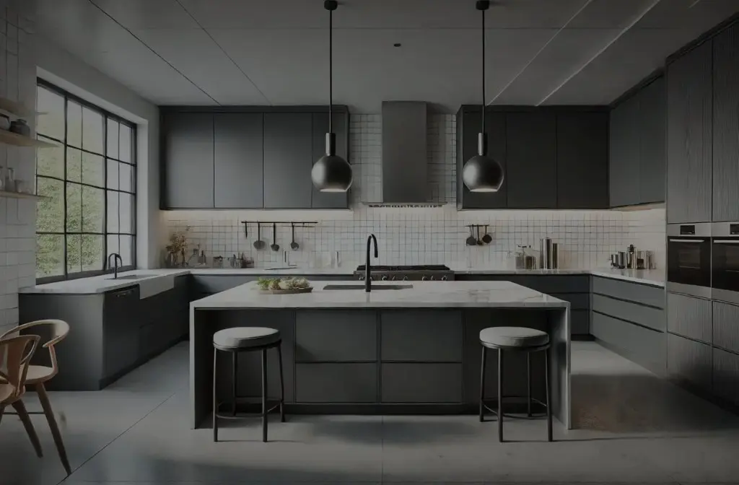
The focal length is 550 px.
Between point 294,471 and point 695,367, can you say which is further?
point 695,367

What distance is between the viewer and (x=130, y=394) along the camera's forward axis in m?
4.14

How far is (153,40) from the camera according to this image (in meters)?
4.23

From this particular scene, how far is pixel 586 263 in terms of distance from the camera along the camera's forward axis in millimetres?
6750

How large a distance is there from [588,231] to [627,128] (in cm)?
142

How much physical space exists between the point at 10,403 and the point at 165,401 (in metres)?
1.50

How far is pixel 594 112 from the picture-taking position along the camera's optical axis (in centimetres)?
634

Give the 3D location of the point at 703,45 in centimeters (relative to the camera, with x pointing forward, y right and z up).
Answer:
(404, 244, 144)

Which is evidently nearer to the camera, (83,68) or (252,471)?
(252,471)

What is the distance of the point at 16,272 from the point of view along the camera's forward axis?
4.01 meters

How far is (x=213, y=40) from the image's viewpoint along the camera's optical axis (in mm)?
4207

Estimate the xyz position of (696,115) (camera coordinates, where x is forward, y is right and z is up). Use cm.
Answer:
(414, 245, 95)

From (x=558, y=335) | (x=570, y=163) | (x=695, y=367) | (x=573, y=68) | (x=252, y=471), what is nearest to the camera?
(x=252, y=471)

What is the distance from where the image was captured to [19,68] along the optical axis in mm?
3996

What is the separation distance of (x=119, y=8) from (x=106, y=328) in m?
2.32

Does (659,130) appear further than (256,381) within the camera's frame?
Yes

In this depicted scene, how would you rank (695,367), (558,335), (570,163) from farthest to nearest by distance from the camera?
(570,163) > (695,367) > (558,335)

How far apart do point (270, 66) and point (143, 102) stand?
1.95 metres

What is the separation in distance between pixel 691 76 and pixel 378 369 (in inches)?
127

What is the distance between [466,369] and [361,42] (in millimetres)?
2544

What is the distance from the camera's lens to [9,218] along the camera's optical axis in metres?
3.89

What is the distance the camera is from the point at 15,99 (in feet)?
13.0

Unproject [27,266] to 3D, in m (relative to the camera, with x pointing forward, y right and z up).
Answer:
(4.12, -2.56, -0.18)
